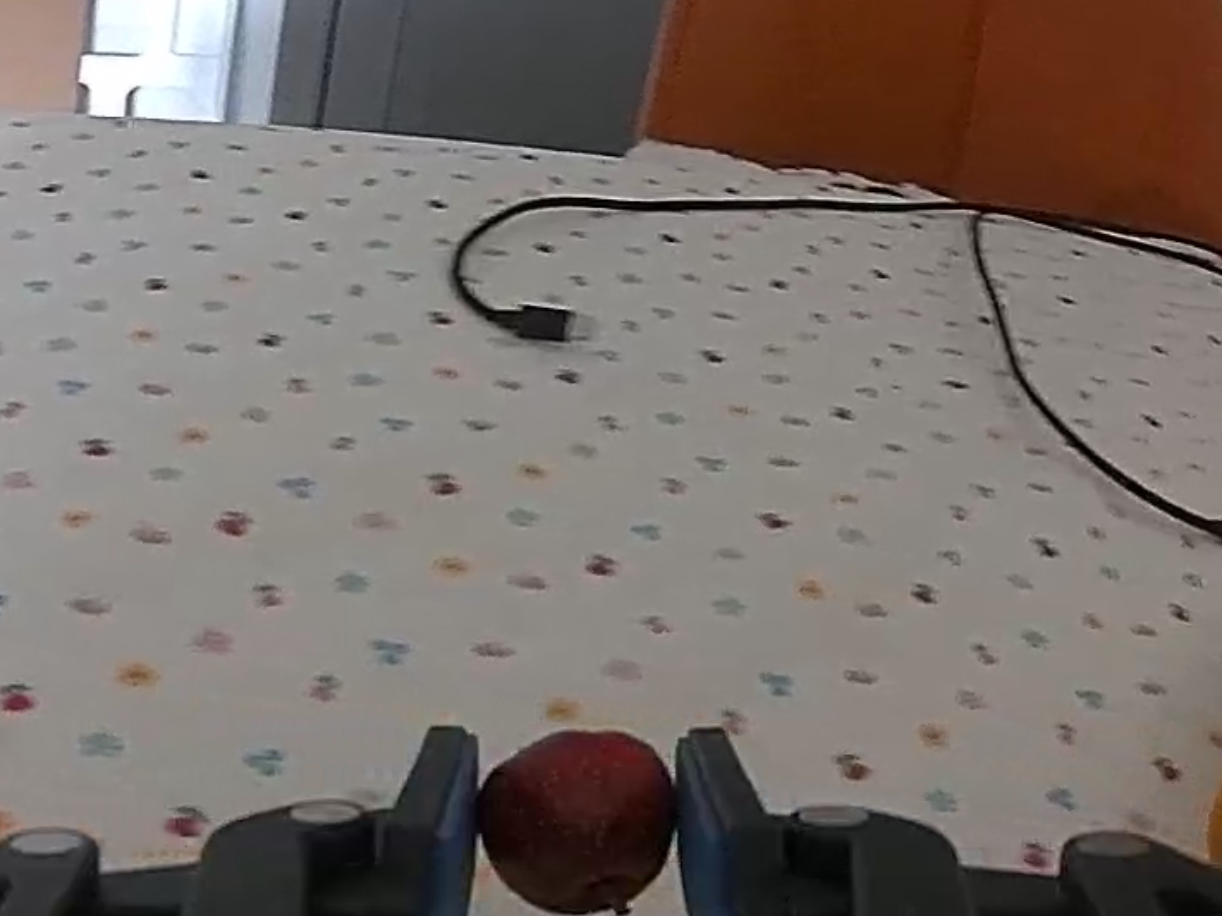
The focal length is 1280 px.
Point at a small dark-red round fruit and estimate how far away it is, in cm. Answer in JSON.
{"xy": [576, 817], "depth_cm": 13.8}
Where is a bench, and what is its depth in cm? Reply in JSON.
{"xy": [86, 512], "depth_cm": 28.3}
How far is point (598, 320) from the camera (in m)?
0.415
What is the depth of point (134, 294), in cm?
36.9
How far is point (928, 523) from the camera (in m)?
0.357
